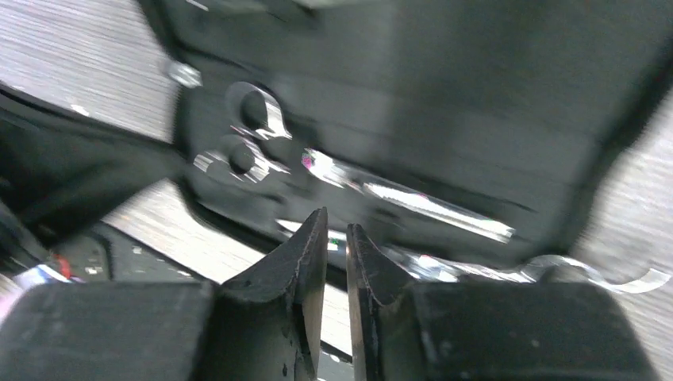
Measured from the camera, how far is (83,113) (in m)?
0.259

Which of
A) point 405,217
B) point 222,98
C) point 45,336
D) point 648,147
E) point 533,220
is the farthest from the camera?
point 222,98

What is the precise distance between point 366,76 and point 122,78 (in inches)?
6.85

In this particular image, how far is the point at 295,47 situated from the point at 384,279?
12.6 cm

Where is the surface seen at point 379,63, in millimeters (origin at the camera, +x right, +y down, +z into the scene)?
(18, -57, 151)

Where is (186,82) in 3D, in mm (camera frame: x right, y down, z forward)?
(-91, -65, 204)

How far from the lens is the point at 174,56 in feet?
0.657

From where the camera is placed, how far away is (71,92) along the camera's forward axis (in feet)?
0.842

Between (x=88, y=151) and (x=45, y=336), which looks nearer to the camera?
(x=45, y=336)

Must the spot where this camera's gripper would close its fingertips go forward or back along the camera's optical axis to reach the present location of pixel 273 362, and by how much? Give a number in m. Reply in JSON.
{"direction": "back", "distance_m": 0.084}

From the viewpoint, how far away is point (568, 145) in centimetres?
13.4

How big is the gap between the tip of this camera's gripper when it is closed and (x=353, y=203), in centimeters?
3.8

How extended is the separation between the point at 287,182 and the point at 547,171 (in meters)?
0.130

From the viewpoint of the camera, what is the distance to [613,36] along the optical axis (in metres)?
0.117

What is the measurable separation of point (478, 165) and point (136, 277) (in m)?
0.314

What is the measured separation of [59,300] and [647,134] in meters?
0.168

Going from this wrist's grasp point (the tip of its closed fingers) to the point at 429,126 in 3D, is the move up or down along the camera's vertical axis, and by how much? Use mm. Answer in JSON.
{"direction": "up", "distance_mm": 46}

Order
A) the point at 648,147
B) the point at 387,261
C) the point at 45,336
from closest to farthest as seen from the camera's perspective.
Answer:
the point at 45,336, the point at 387,261, the point at 648,147

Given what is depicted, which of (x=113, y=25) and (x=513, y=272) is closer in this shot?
(x=513, y=272)

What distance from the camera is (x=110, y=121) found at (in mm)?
249

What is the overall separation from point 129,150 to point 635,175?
225mm

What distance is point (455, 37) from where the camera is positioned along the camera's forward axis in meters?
0.135

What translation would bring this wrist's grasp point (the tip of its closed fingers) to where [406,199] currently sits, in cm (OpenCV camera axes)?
(3.7, -1.3, 2.1)

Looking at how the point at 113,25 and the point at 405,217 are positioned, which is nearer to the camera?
the point at 405,217

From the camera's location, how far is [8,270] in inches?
5.71

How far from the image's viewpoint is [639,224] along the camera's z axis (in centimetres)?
13.4

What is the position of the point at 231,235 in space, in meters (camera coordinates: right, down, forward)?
(-0.075, 0.030, 0.240)
